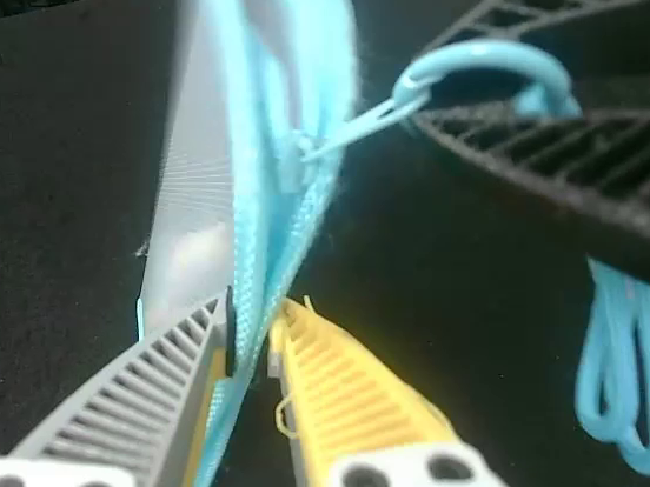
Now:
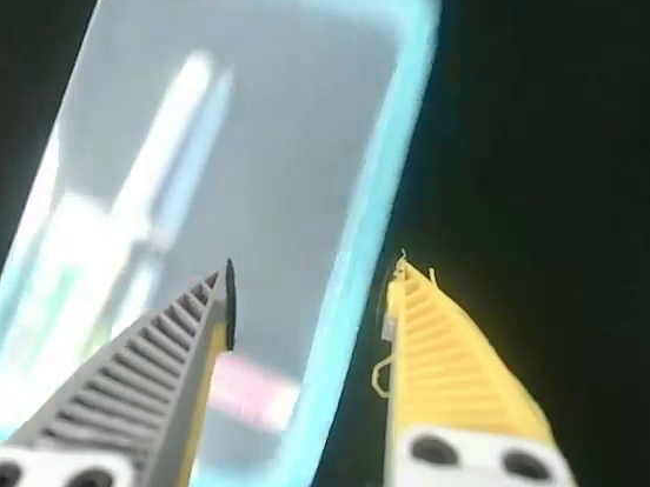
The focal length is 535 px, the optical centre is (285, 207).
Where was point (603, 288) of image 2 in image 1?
[511, 319]
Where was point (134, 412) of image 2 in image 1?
on the gripper
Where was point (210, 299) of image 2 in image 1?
on the gripper
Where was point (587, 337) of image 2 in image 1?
[500, 348]
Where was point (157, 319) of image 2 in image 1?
on the gripper
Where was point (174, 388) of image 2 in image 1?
on the gripper
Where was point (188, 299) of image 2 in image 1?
on the gripper
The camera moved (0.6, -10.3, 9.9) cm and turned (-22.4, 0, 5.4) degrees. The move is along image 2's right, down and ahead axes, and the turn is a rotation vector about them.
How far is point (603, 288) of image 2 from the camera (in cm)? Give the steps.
Match in image 1: (511, 319)
Lens distortion: small
Without the rotation = (511, 319) rotated by (22.4, 0, -5.4) degrees = (511, 85)
Shift in y = 85 - 288 = -203 px
Pixels from centre = 85 - 207 = -122 px
Depth = (focal length × move down - pixels from centre × move ahead) / shift = (535 × (-10.3) - (-122) × 9.9) / (-203) = (-5510.5 - (-1207.8)) / (-203) = -4302.7 / (-203) = 21.2 cm
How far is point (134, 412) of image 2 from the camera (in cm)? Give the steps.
Match in image 1: it moves with the camera, so can't triangulate
Depth by eye ≈ 8.6 cm
